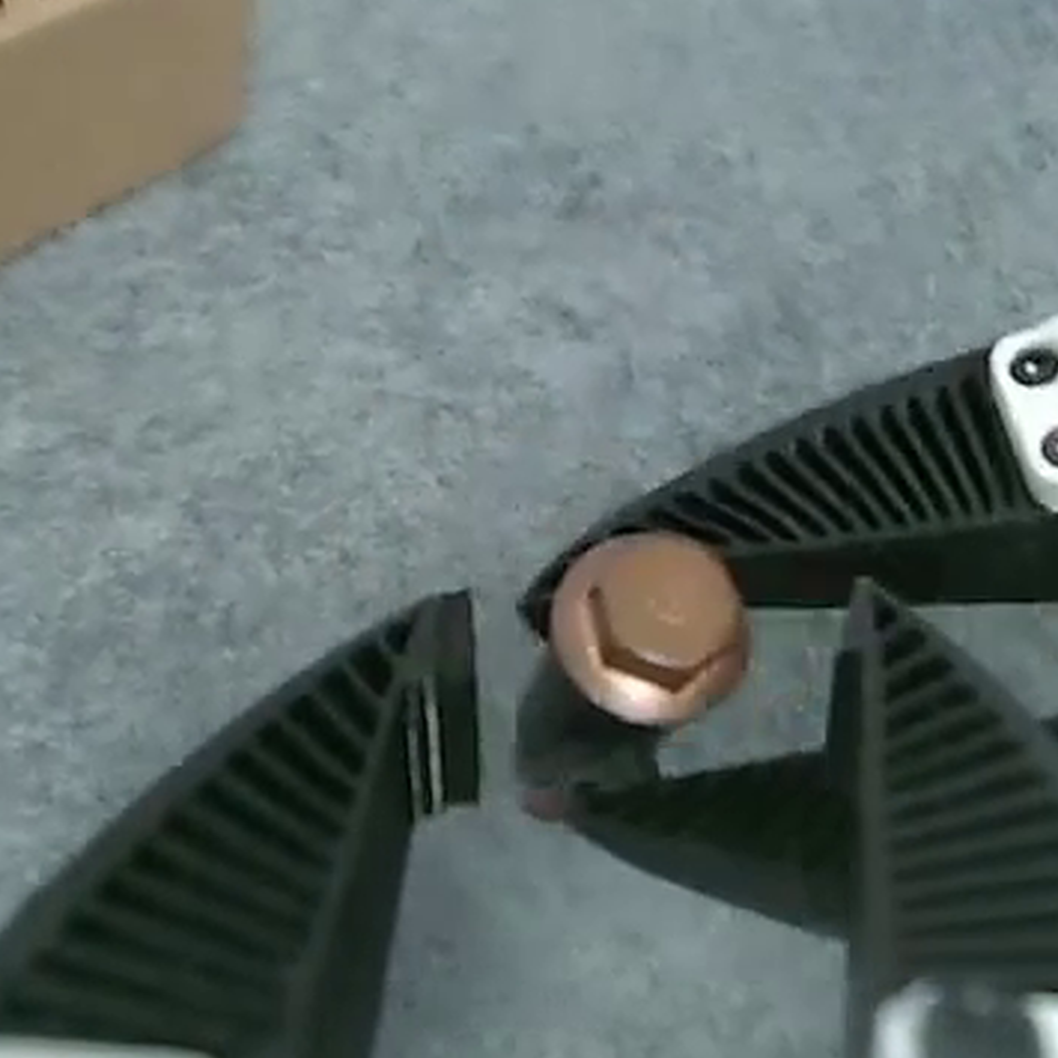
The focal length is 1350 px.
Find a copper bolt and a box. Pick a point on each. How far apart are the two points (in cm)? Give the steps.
Copper bolt: pixel (645, 615), depth ≈ 12.2 cm
Box: pixel (22, 111), depth ≈ 27.3 cm
Offset across the image ≈ 13.7 cm
Depth offset = 27.3 - 12.2 = 15.1 cm
Straight-line distance = √(offset across the image² + depth offset²) = √(13.7² + 15.1²) = 20.4 cm
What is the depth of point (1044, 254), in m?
0.400
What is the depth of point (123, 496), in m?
0.256
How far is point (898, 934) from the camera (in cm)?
8.3
